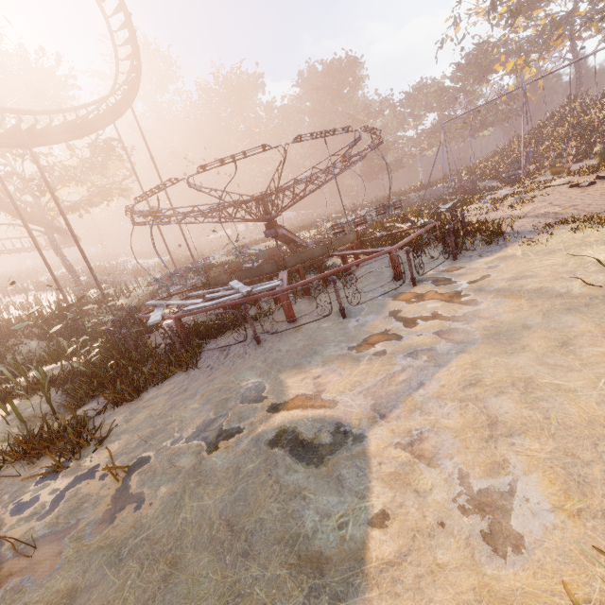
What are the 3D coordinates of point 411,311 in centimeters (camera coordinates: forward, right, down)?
(600, 217, 18)

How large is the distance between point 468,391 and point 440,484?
1194 millimetres

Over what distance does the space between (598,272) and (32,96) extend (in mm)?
32674

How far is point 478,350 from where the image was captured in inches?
158

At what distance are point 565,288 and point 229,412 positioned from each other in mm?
5535

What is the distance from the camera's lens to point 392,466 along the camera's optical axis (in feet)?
9.04

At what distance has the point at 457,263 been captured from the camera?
7980 millimetres

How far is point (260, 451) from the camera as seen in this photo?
11.4ft

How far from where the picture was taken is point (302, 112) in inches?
3027

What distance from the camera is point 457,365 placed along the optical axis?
3814mm

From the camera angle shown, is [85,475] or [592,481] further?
[85,475]

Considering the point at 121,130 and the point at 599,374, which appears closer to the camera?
the point at 599,374

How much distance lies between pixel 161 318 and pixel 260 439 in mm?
6062

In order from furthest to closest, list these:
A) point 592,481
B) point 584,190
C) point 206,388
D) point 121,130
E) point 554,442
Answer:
1. point 121,130
2. point 584,190
3. point 206,388
4. point 554,442
5. point 592,481

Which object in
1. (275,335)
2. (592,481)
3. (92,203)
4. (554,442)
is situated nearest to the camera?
(592,481)

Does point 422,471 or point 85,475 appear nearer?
point 422,471

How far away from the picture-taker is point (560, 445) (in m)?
2.40

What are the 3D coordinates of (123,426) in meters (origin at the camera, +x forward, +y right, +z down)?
(5.03, -2.98, 2.07)

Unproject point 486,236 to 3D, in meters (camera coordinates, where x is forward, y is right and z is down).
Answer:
(8.41, 5.11, -1.83)

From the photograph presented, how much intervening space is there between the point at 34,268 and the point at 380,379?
60426 mm

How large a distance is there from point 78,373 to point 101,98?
16463 millimetres

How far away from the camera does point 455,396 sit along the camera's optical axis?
3.32 metres

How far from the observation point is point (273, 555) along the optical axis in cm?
234
